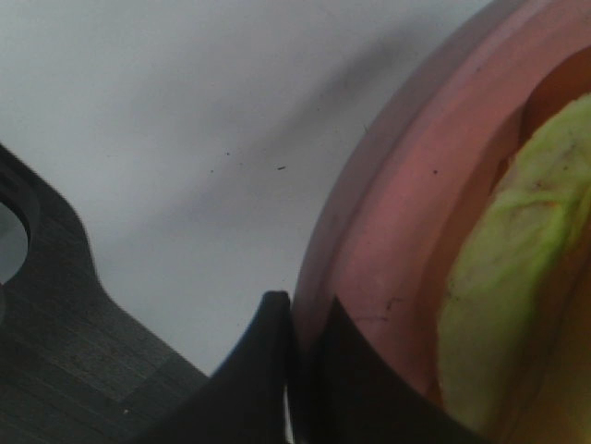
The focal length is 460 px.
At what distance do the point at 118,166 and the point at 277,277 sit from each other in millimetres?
108

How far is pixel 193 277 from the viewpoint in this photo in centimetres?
25.3

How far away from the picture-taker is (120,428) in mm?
1138

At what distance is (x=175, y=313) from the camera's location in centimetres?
25.6

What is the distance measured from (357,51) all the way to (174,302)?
0.167 meters

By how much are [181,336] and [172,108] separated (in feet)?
0.416

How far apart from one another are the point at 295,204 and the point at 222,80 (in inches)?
3.10

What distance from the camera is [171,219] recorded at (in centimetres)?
23.8

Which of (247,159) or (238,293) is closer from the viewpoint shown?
(247,159)

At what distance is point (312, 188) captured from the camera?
0.261 meters

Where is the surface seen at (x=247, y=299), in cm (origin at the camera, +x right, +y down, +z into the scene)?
(-2.7, 5.5, 26.9)

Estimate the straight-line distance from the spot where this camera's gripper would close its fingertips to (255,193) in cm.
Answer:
13.6

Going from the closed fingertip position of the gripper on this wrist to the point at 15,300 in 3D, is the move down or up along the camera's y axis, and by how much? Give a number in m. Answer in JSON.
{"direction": "down", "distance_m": 0.162}

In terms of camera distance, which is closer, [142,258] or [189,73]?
[189,73]

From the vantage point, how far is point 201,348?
269 mm

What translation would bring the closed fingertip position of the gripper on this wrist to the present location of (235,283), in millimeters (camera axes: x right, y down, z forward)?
(-34, 14, 143)

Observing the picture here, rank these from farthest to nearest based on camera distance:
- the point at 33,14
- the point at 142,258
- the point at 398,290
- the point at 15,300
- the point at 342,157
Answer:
1. the point at 15,300
2. the point at 342,157
3. the point at 142,258
4. the point at 33,14
5. the point at 398,290

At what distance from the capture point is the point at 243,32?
0.220 meters

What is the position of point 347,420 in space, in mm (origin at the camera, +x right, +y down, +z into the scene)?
(7, 30, 65)

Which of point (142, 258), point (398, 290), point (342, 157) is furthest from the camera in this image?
point (342, 157)

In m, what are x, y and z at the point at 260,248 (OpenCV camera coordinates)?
(-0.019, 0.025, 0.262)

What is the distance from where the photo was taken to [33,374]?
101.6cm

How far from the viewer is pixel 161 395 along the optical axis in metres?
1.137

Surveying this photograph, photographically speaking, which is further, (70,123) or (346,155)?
(346,155)

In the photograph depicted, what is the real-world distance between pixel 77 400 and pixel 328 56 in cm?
111.2

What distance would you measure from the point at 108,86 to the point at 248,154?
7.3 centimetres

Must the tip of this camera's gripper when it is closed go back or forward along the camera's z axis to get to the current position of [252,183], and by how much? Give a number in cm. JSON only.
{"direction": "forward", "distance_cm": 12.7}
